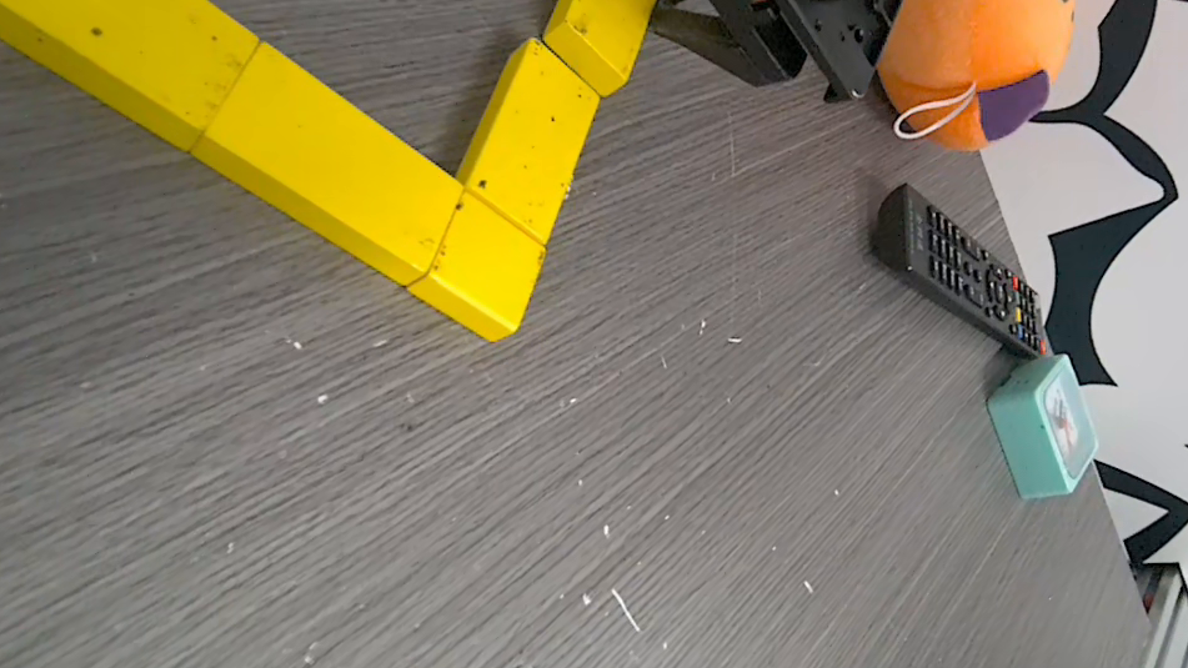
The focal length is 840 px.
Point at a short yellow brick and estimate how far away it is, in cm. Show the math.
Pixel: (530, 139)
Edge pixels: (483, 118), (578, 159)
Apparent span = sqrt((578 - 483)**2 + (159 - 118)**2) = 103 px
True span ~ 3.3 cm
Depth = focal length * true span / apparent span = 840 * 3.3 / 103 = 26.9 cm
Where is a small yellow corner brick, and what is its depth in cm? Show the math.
Pixel: (482, 266)
Edge pixels: (456, 320), (513, 226)
Apparent span = sqrt((513 - 456)**2 + (320 - 226)**2) = 110 px
True span ~ 3.2 cm
Depth = focal length * true span / apparent span = 840 * 3.2 / 110 = 24.4 cm
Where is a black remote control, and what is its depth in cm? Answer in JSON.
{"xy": [957, 266], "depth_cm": 44.5}
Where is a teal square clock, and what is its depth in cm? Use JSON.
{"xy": [1042, 425], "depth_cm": 46.2}
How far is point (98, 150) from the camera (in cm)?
19.4
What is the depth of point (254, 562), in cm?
20.0
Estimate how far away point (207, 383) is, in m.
0.200
